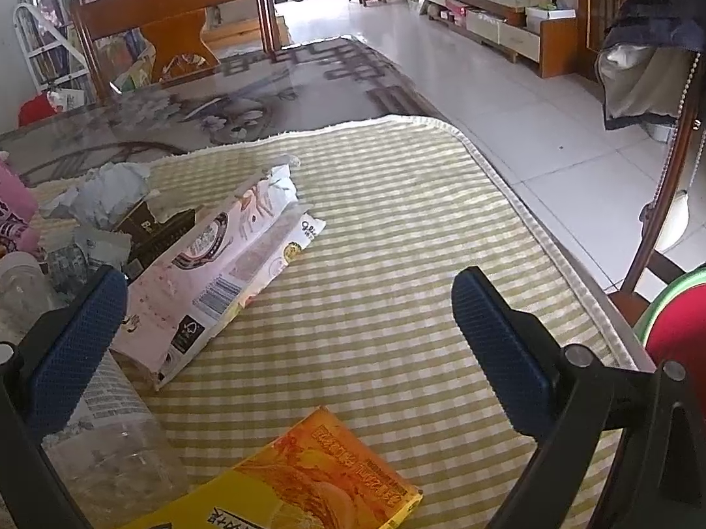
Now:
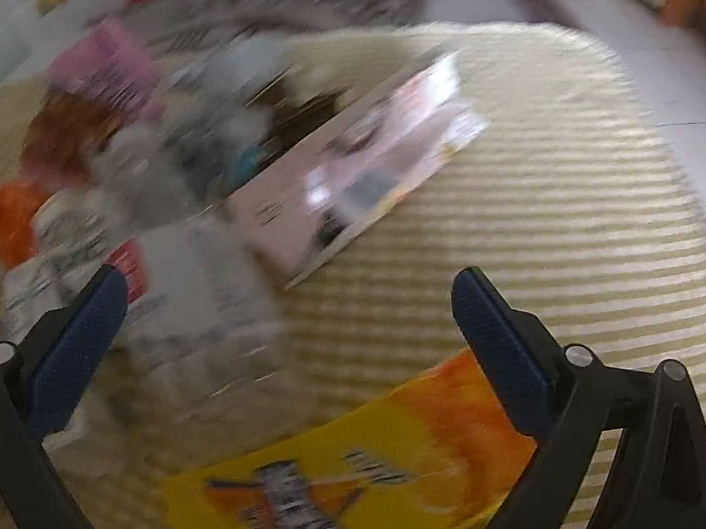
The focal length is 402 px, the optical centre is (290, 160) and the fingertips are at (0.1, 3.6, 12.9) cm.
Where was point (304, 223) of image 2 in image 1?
[162, 332]
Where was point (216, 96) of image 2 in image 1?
[86, 222]
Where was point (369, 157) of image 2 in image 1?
[219, 267]
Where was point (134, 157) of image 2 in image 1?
[17, 280]
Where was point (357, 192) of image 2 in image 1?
[209, 299]
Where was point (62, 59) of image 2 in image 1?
out of view
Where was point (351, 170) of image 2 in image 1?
[202, 280]
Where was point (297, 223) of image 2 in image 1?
[157, 332]
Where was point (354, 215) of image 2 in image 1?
[208, 320]
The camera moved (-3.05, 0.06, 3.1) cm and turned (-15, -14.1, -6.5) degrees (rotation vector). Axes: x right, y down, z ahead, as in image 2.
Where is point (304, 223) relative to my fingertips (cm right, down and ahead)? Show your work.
In image 1: (162, 332)
Lens distortion: too large to triangulate
Estimated depth ≈ 19.4 cm
Right of the camera = (x - centre x) × depth / focal length = (304 - 290) × 19.4 / 402 = 0.7 cm
Down from the camera = (y - centre y) × depth / focal length = (223 - 160) × 19.4 / 402 = 3.0 cm
From the fingertips = (right, down, depth) - fingertips = (0.7, 3.0, 19.4) - (0.1, 3.6, 12.9) = (0.6, -0.6, 6.5) cm
If I closed now, would that point be between the fingertips? no
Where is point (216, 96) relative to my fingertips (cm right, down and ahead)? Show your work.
In image 1: (86, 222)
Lens distortion: too large to triangulate
Estimated depth ≈ 29.6 cm
Right of the camera = (x - centre x) × depth / focal length = (216 - 290) × 29.6 / 402 = -5.4 cm
Down from the camera = (y - centre y) × depth / focal length = (96 - 160) × 29.6 / 402 = -4.7 cm
From the fingertips = (right, down, depth) - fingertips = (-5.4, -4.7, 29.6) - (0.1, 3.6, 12.9) = (-5.5, -8.3, 16.7) cm
If I closed now, would that point be between the fingertips? no
